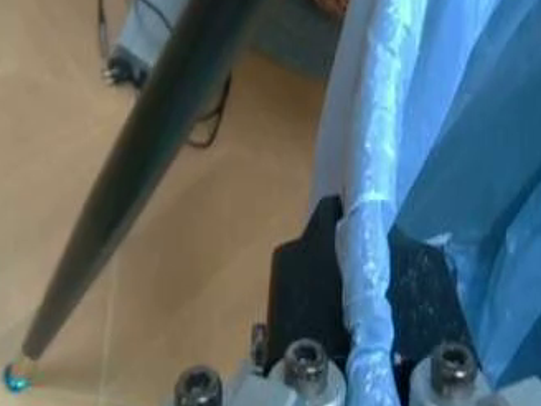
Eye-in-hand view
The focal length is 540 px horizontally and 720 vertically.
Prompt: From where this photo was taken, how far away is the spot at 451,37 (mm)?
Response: 166mm

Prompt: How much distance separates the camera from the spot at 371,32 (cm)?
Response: 12.3cm

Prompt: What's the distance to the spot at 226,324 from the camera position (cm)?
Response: 96.3cm

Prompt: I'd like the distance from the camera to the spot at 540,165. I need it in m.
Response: 0.232m

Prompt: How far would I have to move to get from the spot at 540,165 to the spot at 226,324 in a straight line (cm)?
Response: 77.7cm

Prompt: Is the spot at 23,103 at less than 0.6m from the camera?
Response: no

